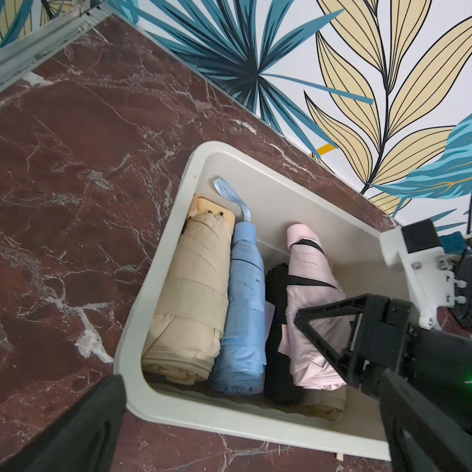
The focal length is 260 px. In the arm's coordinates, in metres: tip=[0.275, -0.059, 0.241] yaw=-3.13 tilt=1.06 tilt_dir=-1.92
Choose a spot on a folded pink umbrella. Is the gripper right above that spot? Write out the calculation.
Folded pink umbrella: at (309, 294)
Going straight down, the gripper lands at: (130, 386)
Gap right in the image ~ 0.139 m
Gap up in the image ~ 0.077 m
Image right, in the arm's axes = (cos(yaw), sin(yaw)) = (cos(-3.13), sin(-3.13)) = (-1.000, -0.012)
Image up, in the arm's axes = (-sin(yaw), cos(yaw)) = (0.012, -1.000)
Move = gap right * image right + gap up * image up = 0.139 * (-1.000, -0.012) + 0.077 * (0.012, -1.000) = (-0.138, -0.079) m
New position = tip + move = (0.275, -0.059) + (-0.138, -0.079) = (0.137, -0.138) m
Length of the move = sqrt((-0.138)**2 + (-0.079)**2) = 0.159 m
Lined up (within 0.02 m)? 0.159 >= 0.02, so no
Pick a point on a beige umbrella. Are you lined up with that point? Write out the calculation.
Beige umbrella: at (190, 298)
Going straight down, the gripper lands at: (130, 386)
Gap right in the image ~ 0.018 m
Gap up in the image ~ 0.061 m
Image right, in the arm's axes = (cos(yaw), sin(yaw)) = (cos(-3.13), sin(-3.13)) = (-1.000, -0.012)
Image up, in the arm's axes = (-sin(yaw), cos(yaw)) = (0.012, -1.000)
Move = gap right * image right + gap up * image up = 0.018 * (-1.000, -0.012) + 0.061 * (0.012, -1.000) = (-0.017, -0.061) m
New position = tip + move = (0.275, -0.059) + (-0.017, -0.061) = (0.258, -0.120) m
Length of the move = sqrt((-0.017)**2 + (-0.061)**2) = 0.063 m
Lined up (within 0.02 m)? 0.063 >= 0.02, so no
